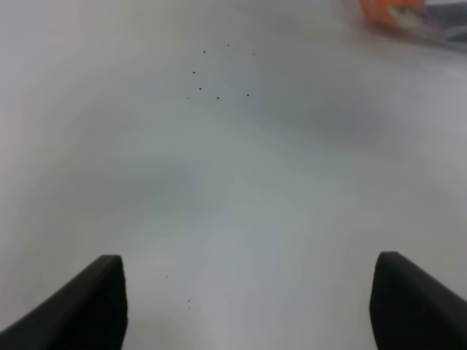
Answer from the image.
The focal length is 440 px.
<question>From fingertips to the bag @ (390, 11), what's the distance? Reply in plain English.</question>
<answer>From the end effector fingertips to the bag @ (390, 11) it is 36.3cm.</answer>
